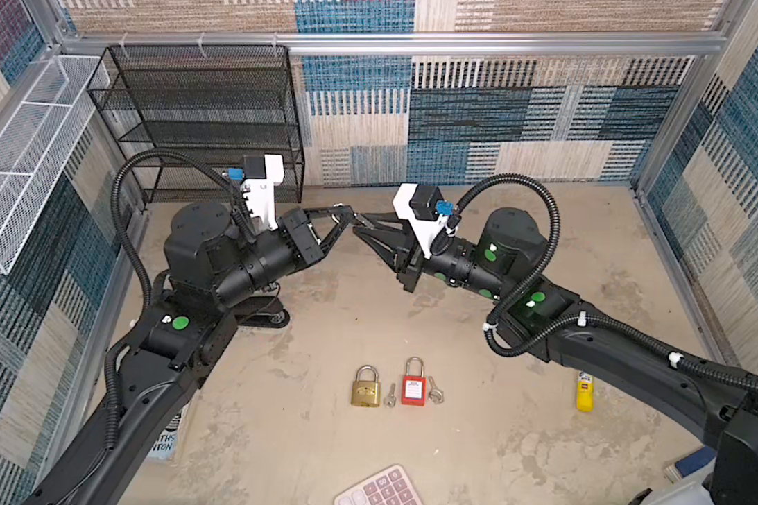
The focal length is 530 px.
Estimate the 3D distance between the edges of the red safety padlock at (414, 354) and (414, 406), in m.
0.093
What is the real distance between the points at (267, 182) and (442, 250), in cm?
22.2
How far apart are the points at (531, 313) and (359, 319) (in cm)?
47.5
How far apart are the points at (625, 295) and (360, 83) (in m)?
0.681
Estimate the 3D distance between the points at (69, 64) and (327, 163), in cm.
53.8
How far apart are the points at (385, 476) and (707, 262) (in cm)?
76.8
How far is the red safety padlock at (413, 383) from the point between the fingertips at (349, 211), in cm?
38.8
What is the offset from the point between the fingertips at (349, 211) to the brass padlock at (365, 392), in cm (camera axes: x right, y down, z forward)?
1.6, 29.7, 24.2
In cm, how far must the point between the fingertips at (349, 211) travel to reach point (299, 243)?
10.6
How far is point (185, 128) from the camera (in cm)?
113.2
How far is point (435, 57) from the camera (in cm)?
103.5
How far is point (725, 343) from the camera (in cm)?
100.3
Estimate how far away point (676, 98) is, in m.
1.101
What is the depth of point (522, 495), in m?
0.811
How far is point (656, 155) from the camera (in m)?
1.206
